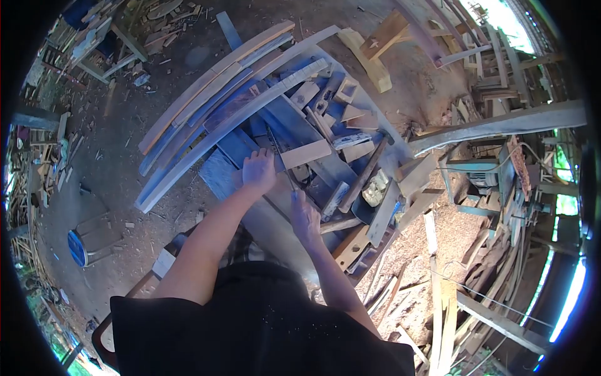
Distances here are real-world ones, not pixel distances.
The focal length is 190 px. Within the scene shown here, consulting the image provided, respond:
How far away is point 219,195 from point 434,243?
6.256 feet

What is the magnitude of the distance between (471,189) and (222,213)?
2230 millimetres

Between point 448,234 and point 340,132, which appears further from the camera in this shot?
point 448,234

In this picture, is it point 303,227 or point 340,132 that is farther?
point 340,132

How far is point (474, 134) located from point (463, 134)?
87 mm

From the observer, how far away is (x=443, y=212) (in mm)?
1482

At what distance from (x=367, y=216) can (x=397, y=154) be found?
0.303 m

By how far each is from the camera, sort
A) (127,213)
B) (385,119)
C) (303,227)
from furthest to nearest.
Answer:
(127,213) > (385,119) > (303,227)

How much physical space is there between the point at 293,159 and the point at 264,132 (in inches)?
6.79

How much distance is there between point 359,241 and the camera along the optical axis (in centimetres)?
62.0

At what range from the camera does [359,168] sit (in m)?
0.676

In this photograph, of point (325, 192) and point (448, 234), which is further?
point (448, 234)

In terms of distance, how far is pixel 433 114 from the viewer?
1.484 m

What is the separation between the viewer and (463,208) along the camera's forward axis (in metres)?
1.409

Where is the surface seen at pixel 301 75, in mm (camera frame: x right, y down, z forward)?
(3, -383, 570)

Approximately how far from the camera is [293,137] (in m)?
0.611

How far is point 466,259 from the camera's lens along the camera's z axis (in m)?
1.659

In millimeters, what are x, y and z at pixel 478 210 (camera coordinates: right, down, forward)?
(1850, 220, 1347)

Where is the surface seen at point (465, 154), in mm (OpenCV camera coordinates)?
(1760, -367, 1472)

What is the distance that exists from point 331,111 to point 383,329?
197.4 cm

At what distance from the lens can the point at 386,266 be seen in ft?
4.773

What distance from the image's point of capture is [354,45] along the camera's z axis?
1.169 m

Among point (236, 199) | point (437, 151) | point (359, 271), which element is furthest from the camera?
point (437, 151)
